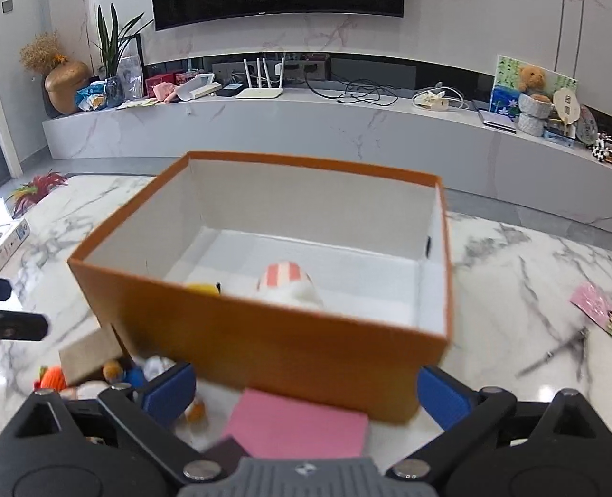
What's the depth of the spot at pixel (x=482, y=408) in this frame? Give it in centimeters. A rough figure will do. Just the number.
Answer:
7
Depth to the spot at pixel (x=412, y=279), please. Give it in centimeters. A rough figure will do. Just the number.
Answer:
39
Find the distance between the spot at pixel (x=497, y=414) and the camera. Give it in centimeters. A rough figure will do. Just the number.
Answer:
7
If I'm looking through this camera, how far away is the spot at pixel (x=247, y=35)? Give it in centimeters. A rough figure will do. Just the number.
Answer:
150
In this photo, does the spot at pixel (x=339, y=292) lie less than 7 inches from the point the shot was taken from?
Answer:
Nope.
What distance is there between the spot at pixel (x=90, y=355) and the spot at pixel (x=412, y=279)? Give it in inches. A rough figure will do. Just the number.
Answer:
13
